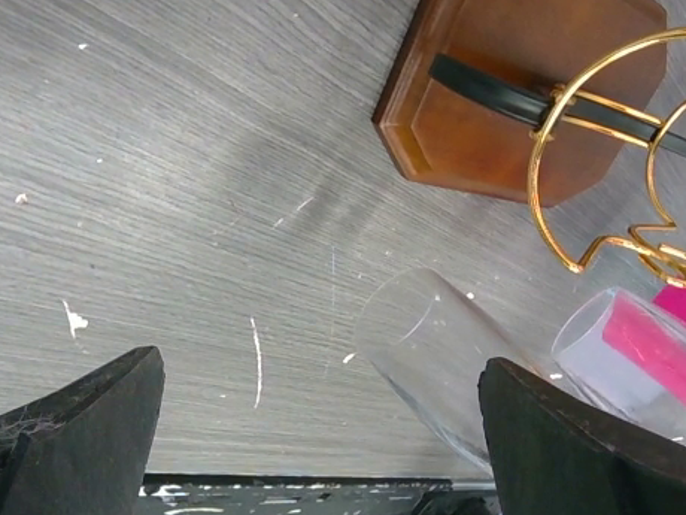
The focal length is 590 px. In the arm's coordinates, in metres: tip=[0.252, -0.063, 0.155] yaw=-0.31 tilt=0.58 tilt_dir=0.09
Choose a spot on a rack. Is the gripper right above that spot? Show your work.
Rack: pixel (507, 66)
Where the gripper would land: (146, 147)
Gap right in the image ~ 0.188 m
Gap up in the image ~ 0.012 m
Image right, in the arm's axes = (cos(yaw), sin(yaw)) = (cos(-0.31), sin(-0.31)) = (0.952, -0.305)
Image up, in the arm's axes = (-sin(yaw), cos(yaw)) = (0.305, 0.952)
Move = gap right * image right + gap up * image up = 0.188 * (0.952, -0.305) + 0.012 * (0.305, 0.952) = (0.183, -0.046) m
Goal = tip + move = (0.252, -0.063) + (0.183, -0.046) = (0.435, -0.109) m
Length of the move = sqrt(0.183**2 + (-0.046)**2) = 0.189 m
Lined up (within 0.02 m)? 0.189 >= 0.02, so no
